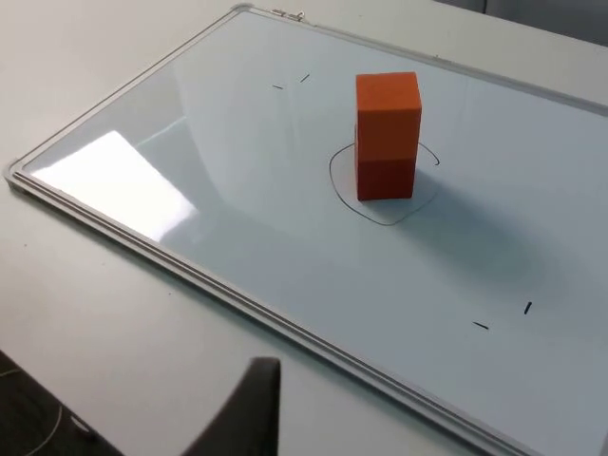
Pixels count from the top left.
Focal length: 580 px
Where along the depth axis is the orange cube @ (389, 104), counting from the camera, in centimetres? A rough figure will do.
The orange cube @ (389, 104) sits about 45 centimetres away.
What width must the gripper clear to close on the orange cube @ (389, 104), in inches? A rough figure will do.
I'd put it at 2 inches.
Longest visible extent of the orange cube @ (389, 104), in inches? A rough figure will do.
I'd guess 4 inches.
